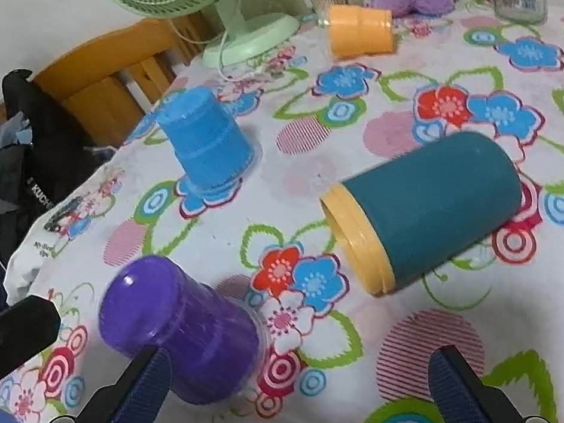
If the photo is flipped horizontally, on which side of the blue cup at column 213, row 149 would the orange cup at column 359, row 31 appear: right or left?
left

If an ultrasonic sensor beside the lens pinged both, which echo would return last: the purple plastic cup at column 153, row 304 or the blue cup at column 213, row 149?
the blue cup

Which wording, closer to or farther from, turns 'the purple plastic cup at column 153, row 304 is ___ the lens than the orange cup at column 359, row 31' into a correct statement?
closer to

